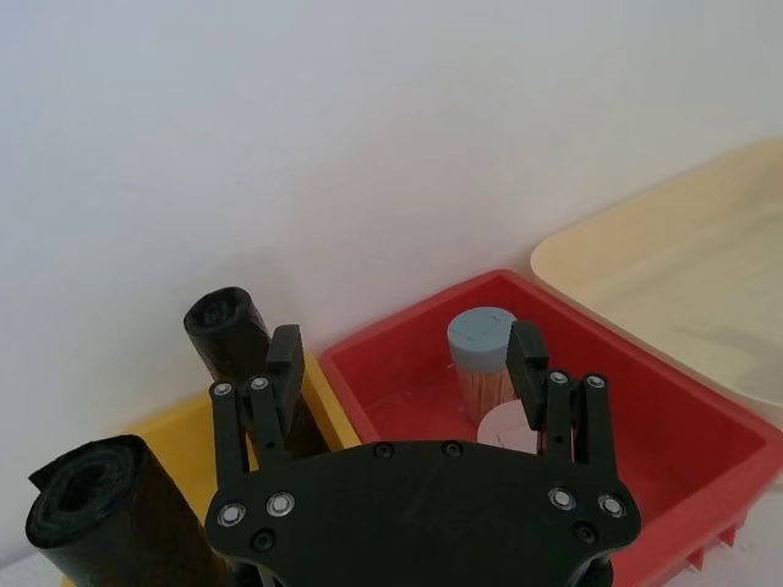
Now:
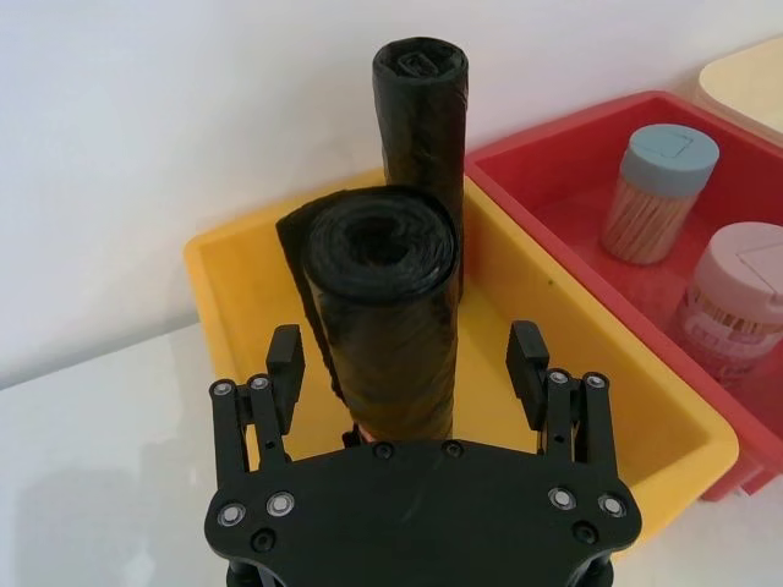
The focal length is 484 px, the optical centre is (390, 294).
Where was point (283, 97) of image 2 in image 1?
[152, 332]
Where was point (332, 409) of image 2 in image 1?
out of view
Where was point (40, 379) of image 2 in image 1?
out of view
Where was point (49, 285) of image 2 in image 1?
out of view
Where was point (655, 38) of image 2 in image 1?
[485, 231]
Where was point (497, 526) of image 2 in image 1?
on the gripper
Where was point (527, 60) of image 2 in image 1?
[366, 269]
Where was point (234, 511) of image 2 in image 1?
on the gripper
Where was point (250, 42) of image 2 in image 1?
[116, 302]
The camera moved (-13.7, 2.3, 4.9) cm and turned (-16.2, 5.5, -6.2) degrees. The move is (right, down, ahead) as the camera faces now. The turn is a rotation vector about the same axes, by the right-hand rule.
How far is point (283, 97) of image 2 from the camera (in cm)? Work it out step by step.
In image 1: (152, 332)
Lens distortion: small
Without the rotation = (152, 332) rotated by (16.2, -5.5, 6.2) degrees = (88, 161)
Shift in x = 88 - 283 = -195 px
Pixels from centre = 88 - 390 = -302 px
Depth = (focal length * move right - pixels from centre * move ahead) / shift = (484 * (-13.7) - (-302) * 4.9) / (-195) = (-6630.8 - (-1479.8)) / (-195) = -5151 / (-195) = 26.4 cm
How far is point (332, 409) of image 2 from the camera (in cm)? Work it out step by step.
In image 1: out of view, so can't triangulate
Depth by eye: about 28.2 cm
